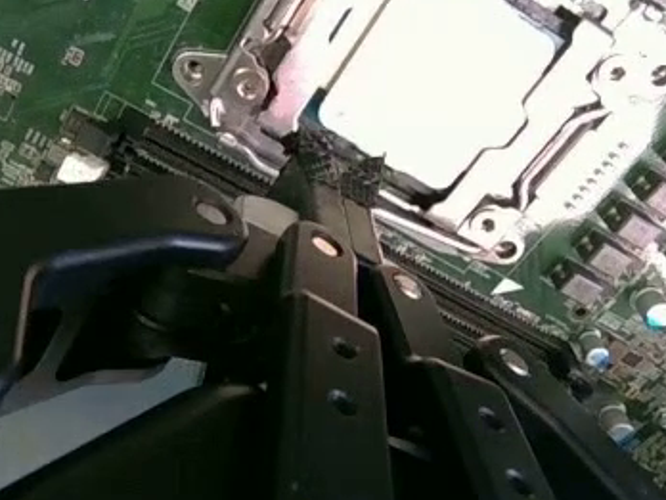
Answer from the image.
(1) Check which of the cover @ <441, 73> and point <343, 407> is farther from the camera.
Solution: the cover @ <441, 73>
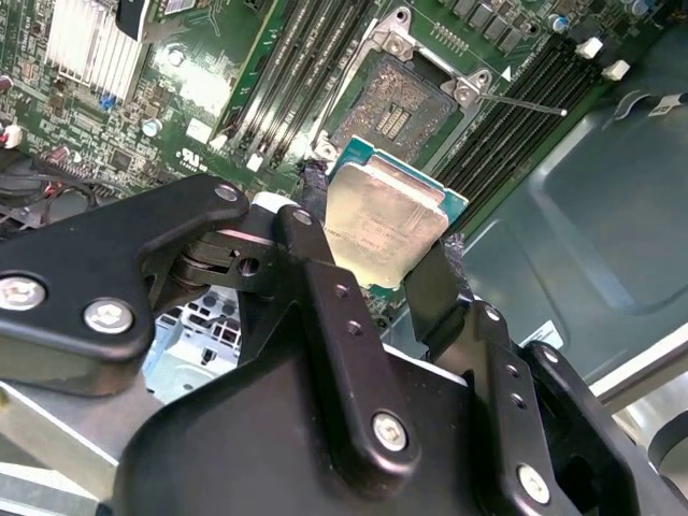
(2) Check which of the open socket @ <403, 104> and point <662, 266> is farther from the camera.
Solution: the open socket @ <403, 104>
